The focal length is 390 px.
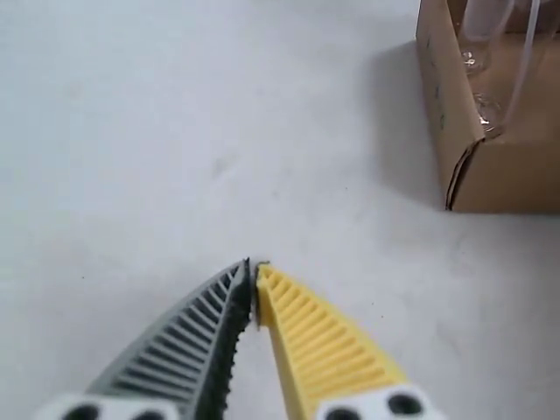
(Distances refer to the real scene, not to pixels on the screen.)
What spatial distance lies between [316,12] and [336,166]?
0.148 meters

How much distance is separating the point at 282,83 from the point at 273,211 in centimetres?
9.9

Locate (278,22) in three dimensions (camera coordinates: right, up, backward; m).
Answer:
(-0.003, 0.141, -0.295)

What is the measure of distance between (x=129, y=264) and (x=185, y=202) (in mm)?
43

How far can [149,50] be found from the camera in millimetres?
301

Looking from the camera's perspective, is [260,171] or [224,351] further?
[260,171]

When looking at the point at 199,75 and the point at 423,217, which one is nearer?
the point at 423,217

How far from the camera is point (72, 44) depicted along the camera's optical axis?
0.324m

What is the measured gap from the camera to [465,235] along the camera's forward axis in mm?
181

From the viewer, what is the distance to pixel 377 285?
0.573ft

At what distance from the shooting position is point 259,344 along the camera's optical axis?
16.8 centimetres

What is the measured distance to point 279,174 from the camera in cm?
21.7

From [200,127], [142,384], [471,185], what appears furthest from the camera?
[200,127]

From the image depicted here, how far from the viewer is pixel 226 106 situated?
0.254m

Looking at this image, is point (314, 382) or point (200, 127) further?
point (200, 127)

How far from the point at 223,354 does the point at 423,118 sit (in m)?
0.180

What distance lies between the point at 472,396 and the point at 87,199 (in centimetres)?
21.4

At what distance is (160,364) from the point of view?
0.086 m

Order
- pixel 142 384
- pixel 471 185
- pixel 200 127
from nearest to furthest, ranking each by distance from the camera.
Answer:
pixel 142 384 < pixel 471 185 < pixel 200 127

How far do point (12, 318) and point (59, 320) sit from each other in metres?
0.026

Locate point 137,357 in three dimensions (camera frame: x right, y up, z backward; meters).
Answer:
(-0.032, -0.033, -0.089)

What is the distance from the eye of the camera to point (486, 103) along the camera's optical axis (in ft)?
0.739

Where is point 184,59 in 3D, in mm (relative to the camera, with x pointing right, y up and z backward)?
(-71, 111, -288)
